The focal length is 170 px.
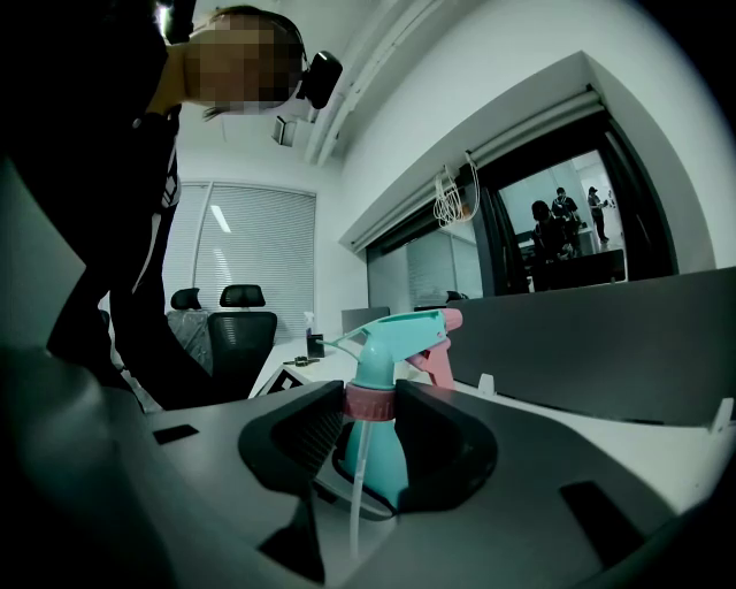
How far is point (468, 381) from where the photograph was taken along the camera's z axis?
0.42 m

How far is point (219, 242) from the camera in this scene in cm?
129.4

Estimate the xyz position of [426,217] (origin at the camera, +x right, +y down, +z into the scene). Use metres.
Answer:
(0.468, -0.648, 1.320)

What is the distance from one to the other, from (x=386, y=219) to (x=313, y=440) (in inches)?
56.29

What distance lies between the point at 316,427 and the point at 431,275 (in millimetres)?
2197

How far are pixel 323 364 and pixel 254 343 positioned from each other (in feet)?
2.44

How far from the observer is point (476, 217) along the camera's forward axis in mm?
738

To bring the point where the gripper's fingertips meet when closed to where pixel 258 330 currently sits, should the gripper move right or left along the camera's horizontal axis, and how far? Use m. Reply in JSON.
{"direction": "left", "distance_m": 0.828}

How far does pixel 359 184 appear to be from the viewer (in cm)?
138.1

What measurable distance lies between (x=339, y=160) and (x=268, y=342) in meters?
2.26

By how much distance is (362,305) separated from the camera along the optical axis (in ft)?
6.29

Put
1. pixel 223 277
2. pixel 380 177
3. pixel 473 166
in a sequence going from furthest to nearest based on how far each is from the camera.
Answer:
pixel 223 277 → pixel 380 177 → pixel 473 166

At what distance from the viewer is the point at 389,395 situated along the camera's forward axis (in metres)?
0.09

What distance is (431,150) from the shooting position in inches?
26.83

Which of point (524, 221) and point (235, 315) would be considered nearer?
point (524, 221)

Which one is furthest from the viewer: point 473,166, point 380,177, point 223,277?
point 223,277

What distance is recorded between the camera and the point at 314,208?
175.3 centimetres

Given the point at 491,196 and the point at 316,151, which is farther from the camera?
the point at 316,151

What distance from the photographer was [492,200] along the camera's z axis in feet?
2.38

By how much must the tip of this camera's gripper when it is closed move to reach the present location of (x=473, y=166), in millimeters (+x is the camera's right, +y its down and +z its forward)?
(521, -698, 556)

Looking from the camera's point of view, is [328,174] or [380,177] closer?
[380,177]

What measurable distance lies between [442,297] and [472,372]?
186.5 centimetres

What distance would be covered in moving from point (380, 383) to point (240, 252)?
183.7 cm

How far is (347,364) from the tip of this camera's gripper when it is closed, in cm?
70.0

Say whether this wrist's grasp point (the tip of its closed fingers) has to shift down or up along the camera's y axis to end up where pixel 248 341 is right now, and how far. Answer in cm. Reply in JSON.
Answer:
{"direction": "down", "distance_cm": 27.7}

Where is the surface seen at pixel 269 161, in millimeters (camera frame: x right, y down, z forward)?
(-1125, -1530, 1514)

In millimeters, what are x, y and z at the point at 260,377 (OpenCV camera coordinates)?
(-413, 309, 564)
